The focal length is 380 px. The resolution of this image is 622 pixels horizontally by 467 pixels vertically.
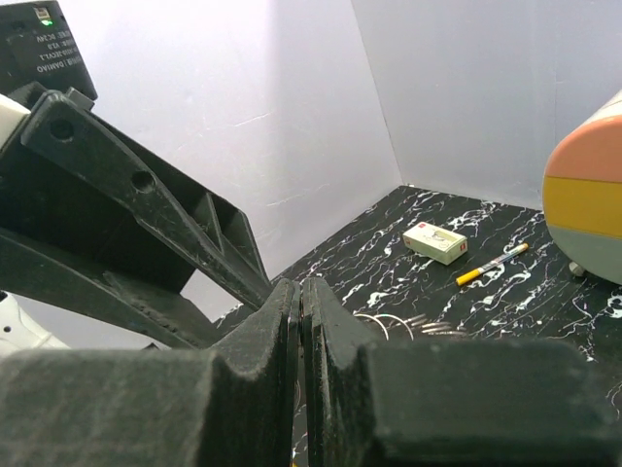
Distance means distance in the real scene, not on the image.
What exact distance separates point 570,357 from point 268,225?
2.804 feet

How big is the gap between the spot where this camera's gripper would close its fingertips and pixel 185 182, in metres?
0.078

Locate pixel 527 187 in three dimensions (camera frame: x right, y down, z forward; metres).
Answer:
(0.423, -0.098, 0.745)

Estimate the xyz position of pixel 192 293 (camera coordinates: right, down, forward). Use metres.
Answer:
(-0.256, 0.121, 0.823)

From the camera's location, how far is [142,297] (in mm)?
158

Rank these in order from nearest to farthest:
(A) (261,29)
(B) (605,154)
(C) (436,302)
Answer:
(B) (605,154), (C) (436,302), (A) (261,29)

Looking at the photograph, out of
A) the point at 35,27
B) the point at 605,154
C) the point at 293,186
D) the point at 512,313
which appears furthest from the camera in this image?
the point at 293,186

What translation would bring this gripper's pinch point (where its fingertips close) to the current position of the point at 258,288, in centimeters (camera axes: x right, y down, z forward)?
(-1.4, 0.4, 0.8)

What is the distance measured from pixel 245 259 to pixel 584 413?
164 millimetres

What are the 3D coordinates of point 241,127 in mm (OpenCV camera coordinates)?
(-145, -226, 789)

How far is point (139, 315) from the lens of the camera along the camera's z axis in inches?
5.92

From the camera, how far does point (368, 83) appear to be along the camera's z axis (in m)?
0.915

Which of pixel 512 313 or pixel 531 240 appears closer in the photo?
pixel 512 313

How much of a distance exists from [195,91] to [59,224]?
2.107ft

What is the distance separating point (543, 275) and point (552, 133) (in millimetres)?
253

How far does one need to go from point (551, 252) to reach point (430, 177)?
379 mm

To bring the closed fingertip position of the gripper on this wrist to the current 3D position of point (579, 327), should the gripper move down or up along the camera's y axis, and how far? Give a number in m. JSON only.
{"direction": "down", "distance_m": 0.102}

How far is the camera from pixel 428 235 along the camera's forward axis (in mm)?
727

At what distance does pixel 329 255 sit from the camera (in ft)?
2.821

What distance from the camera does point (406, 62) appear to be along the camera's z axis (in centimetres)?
82.1

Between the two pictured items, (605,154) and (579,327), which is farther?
(579,327)

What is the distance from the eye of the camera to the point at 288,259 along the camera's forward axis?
0.913m

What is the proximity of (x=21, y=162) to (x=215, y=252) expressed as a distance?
0.263 ft

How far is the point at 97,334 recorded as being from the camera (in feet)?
2.465

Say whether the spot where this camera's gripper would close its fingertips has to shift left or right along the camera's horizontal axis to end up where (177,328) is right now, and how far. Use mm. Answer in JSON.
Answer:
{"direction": "left", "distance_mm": 46}

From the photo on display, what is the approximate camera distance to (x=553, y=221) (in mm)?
527

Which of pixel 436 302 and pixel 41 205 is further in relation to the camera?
pixel 436 302
